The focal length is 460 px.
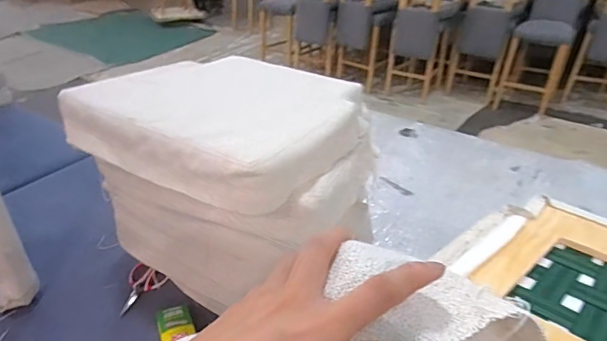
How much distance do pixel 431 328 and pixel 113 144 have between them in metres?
0.699

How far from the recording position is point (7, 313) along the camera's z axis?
1.031m

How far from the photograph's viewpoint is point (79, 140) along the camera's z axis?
88.3 centimetres

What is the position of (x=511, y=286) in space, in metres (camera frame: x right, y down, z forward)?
(0.334, 0.188, 0.752)

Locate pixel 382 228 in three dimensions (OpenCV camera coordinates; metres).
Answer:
(0.266, 0.203, 1.577)

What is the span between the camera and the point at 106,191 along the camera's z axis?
1044mm

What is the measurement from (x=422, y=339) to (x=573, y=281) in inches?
25.54

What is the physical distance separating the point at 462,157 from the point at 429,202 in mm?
475

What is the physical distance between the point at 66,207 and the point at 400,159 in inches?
55.35

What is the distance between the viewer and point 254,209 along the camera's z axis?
0.729 meters

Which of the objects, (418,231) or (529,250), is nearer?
(529,250)

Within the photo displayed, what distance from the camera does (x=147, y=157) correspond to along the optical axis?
2.579ft

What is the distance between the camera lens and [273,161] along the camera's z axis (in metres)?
0.697

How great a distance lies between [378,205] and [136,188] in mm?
1000

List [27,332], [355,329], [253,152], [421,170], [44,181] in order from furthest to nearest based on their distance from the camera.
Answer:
[421,170], [44,181], [27,332], [253,152], [355,329]

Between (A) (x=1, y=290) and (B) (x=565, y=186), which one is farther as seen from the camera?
(B) (x=565, y=186)

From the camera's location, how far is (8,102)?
2.166m

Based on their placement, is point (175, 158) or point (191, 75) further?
point (191, 75)

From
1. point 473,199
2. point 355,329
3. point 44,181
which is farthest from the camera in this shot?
point 473,199

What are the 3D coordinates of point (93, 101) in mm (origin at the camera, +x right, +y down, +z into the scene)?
(-408, -133, 873)

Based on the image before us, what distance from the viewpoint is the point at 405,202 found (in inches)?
69.70

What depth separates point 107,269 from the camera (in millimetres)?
1178

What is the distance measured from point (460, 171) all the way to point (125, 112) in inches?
62.22
